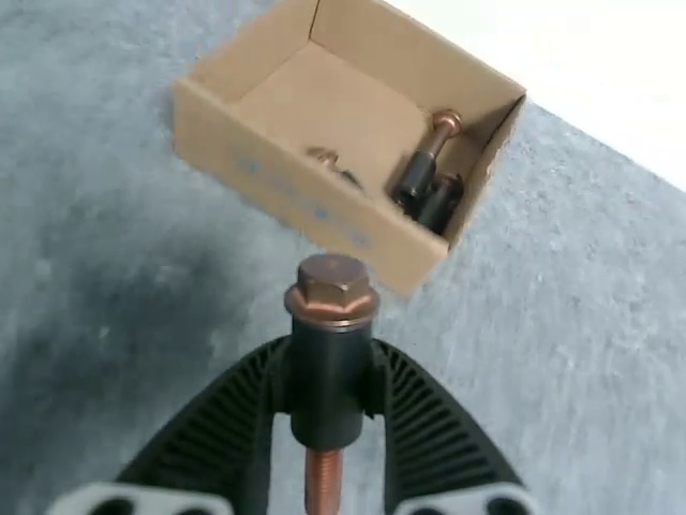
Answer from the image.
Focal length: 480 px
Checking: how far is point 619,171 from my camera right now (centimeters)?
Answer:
38.2 cm.
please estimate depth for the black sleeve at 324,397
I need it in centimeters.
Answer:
11.3 cm.
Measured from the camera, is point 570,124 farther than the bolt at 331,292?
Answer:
Yes.
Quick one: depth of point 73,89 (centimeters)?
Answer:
27.0 cm.
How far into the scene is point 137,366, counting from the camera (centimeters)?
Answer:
20.5 cm.
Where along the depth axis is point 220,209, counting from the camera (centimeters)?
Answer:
25.7 cm.
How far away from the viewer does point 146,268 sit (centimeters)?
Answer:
22.8 cm.
